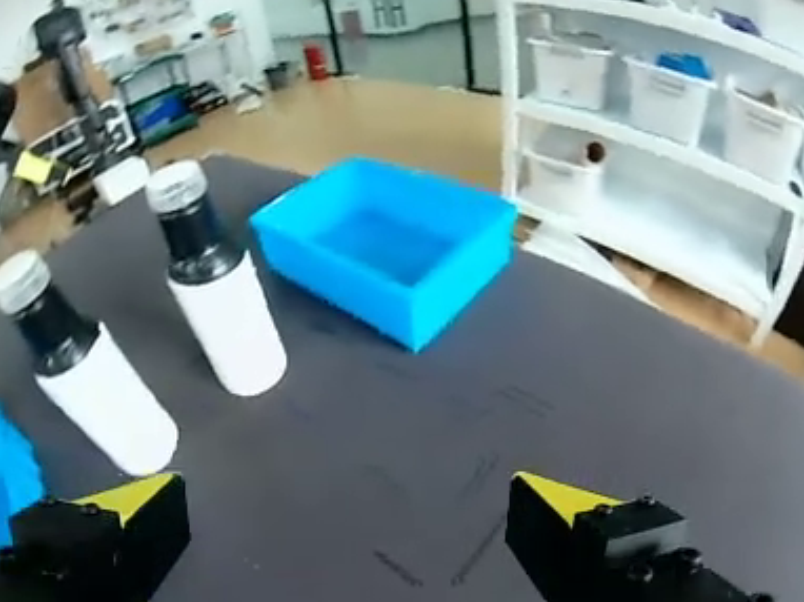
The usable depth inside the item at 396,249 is 6.9 centimetres.
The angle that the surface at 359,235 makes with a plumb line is 87°.
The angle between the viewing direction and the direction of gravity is 48°.
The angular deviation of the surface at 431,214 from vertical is 7°.
